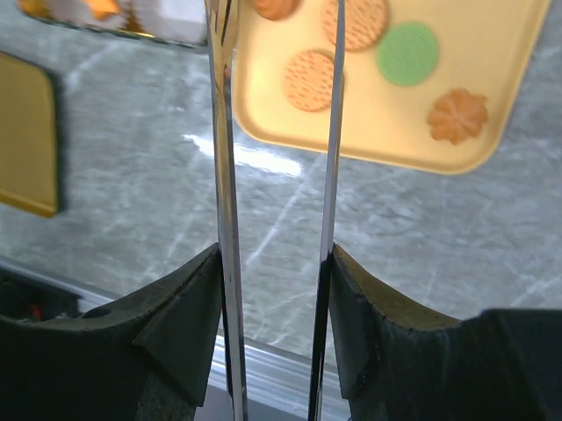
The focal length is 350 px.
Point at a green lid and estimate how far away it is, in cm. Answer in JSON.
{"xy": [408, 48], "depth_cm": 26.0}
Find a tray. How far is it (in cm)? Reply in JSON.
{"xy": [28, 116], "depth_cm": 37.7}
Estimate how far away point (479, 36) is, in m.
0.252
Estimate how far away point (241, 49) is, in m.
0.293
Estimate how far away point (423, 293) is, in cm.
34.2
